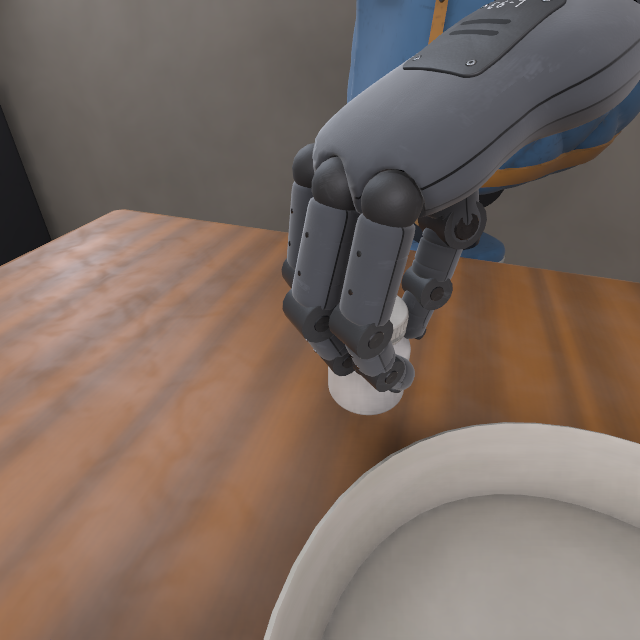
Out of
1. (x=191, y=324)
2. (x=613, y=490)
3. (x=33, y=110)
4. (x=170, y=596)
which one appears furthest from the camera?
(x=33, y=110)

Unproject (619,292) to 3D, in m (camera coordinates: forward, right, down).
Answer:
(0.398, 0.291, -0.027)

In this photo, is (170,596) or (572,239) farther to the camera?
(572,239)

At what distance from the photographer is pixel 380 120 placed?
125 millimetres

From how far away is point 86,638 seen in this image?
0.163m

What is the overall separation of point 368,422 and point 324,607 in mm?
112

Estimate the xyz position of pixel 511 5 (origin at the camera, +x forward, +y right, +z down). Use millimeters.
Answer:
(128, 60, -98)

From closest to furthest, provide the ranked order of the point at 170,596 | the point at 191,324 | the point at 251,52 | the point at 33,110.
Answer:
the point at 170,596
the point at 191,324
the point at 251,52
the point at 33,110

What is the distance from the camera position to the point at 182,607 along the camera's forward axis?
17.2cm

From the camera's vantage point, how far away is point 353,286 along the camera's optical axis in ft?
0.436

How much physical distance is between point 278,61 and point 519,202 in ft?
2.871

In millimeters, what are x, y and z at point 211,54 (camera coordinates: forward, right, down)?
(1319, -349, -854)

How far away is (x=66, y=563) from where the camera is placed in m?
0.185

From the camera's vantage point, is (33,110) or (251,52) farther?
(33,110)

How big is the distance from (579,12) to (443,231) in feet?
0.273

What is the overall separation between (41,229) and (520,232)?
6.474 feet

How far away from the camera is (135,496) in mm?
213

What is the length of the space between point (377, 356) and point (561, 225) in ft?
4.613

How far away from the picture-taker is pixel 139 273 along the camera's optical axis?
407 millimetres

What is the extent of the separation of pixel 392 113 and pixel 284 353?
0.212 meters

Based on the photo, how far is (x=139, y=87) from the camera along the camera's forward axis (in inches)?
56.92

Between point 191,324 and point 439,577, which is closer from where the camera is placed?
point 439,577

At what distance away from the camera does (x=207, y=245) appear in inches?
18.25
